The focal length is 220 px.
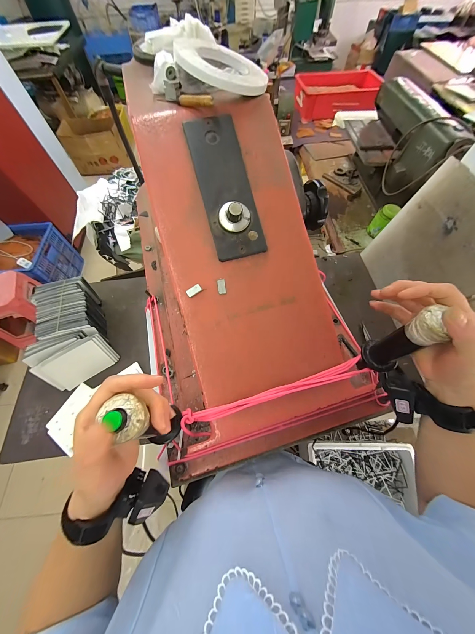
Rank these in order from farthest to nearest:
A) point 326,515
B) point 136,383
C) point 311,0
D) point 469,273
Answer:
point 311,0 > point 469,273 > point 326,515 > point 136,383

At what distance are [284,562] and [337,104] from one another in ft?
6.758

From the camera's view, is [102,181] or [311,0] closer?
[102,181]

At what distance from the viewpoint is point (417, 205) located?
651 mm

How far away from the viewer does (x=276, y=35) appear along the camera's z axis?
1780 millimetres

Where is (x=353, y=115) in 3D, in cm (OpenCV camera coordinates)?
(60.1, -104.5, 112.5)

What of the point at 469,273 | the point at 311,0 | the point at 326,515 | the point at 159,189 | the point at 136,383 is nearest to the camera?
the point at 136,383

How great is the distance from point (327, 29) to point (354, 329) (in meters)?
2.539

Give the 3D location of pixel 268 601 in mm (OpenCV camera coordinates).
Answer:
(23, 204, 156)

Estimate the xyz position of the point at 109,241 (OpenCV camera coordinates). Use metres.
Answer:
(-0.631, -0.372, 1.072)

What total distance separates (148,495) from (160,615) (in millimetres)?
85

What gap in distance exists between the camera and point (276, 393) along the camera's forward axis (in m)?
0.293

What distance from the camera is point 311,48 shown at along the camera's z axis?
177.3 cm

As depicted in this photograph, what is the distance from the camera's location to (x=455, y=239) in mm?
559

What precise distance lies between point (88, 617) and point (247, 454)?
221 millimetres

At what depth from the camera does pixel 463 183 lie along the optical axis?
1.752 ft

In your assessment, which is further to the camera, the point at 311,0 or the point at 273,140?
the point at 311,0

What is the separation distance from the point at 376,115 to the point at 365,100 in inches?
13.80

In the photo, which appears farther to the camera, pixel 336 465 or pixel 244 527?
pixel 336 465

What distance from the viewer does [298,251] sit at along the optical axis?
30.6 centimetres

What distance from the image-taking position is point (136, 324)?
1.843 ft

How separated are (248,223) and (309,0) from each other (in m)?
2.485

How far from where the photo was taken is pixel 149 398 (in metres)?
0.212
